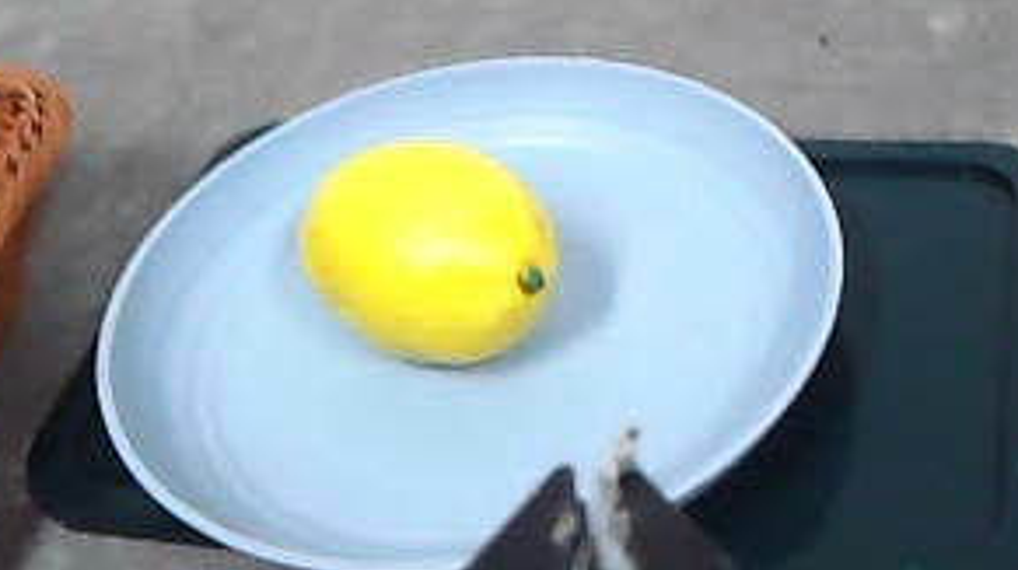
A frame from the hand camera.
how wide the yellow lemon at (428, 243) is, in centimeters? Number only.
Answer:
6.5
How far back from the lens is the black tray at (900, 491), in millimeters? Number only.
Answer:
375
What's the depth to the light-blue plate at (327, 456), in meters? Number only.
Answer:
0.402
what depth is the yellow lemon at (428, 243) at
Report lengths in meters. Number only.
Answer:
0.389
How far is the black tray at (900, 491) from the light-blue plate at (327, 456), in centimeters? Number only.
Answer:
14.4
